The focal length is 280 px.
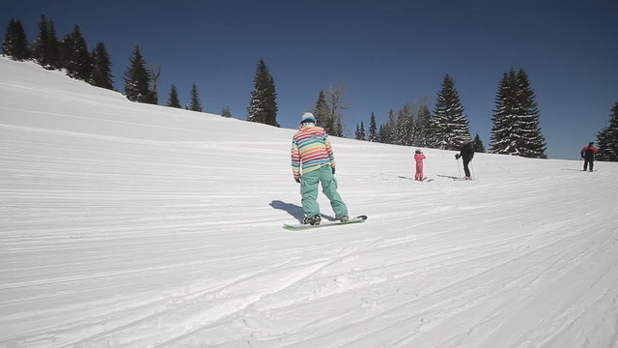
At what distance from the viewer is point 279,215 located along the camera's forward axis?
200 inches

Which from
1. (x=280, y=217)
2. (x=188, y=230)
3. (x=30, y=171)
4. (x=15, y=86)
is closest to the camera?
(x=188, y=230)

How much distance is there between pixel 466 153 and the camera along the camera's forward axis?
12.4 metres

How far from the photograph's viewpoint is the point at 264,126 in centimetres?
3134

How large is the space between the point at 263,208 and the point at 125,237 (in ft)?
8.55

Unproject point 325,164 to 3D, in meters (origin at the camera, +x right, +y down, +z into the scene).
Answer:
(0.27, -0.15, 4.39)

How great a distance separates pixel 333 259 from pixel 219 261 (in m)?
1.06

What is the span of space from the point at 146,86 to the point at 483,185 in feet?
211

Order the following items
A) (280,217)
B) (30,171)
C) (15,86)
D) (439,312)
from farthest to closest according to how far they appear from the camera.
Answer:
(15,86) > (30,171) > (280,217) > (439,312)

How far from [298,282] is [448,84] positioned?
2282 inches

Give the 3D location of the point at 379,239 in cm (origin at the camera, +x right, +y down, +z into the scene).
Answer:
(83, 78, 329)

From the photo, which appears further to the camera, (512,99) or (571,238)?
(512,99)

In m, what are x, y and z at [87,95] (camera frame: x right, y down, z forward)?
(-22.10, -7.85, 27.55)

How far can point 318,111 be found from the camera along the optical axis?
183 feet

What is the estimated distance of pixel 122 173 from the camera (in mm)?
7688

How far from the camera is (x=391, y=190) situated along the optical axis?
8305 mm

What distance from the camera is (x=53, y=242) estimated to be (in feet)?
10.2

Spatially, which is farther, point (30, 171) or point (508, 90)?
point (508, 90)

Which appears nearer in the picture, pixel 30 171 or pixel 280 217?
pixel 280 217

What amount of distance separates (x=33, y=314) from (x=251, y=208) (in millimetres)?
3969

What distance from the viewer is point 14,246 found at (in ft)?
9.47

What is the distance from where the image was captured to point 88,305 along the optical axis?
69.7 inches

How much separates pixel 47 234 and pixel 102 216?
965mm
